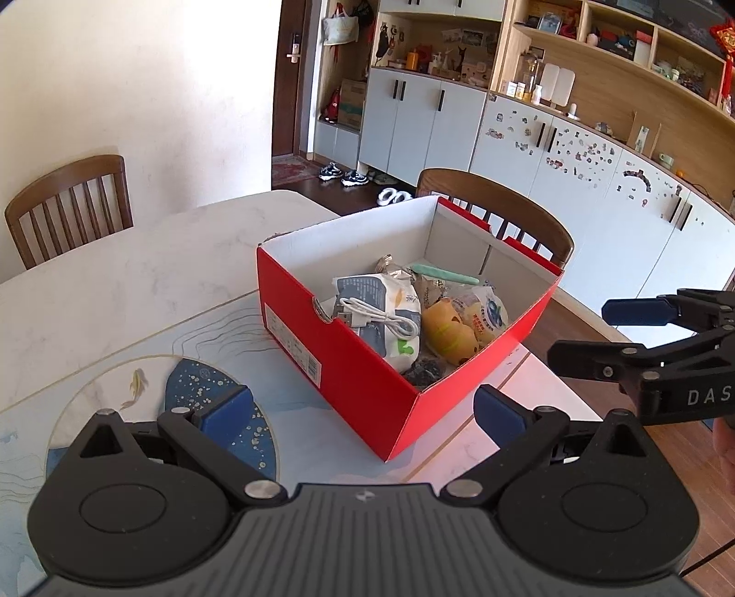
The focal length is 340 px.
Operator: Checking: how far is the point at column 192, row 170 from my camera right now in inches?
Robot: 43.1 in
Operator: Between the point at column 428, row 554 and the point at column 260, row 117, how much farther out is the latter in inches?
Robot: 43.7 in
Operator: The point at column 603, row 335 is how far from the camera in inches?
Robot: 63.8 in
